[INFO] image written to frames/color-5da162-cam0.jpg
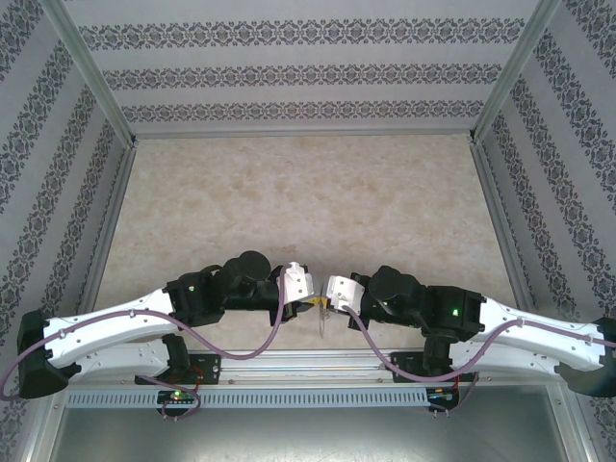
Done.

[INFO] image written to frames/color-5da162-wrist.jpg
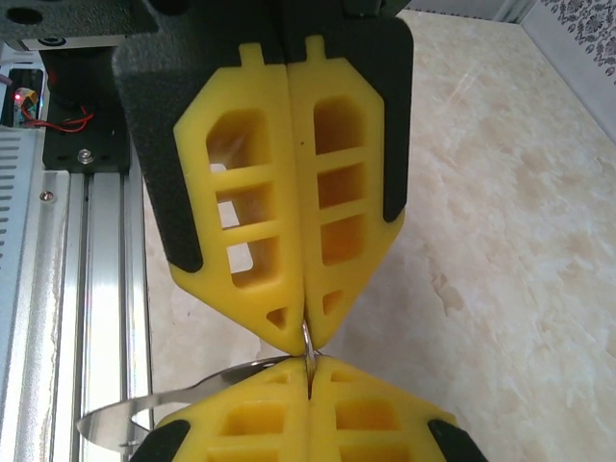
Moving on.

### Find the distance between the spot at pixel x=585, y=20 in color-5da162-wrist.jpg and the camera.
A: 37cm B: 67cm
B

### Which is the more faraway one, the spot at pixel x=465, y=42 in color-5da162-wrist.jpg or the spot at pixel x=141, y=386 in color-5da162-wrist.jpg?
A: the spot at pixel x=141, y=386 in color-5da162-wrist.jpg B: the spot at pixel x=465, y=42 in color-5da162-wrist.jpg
B

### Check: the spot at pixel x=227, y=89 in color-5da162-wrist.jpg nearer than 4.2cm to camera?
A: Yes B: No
B

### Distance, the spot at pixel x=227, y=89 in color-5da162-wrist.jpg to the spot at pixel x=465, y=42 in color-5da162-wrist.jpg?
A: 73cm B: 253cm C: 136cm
A

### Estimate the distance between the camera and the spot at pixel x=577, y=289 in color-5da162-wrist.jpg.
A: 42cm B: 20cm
A

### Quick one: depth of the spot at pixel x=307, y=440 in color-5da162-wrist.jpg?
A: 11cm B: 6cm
B

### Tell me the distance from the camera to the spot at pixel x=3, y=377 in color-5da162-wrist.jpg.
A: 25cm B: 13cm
A

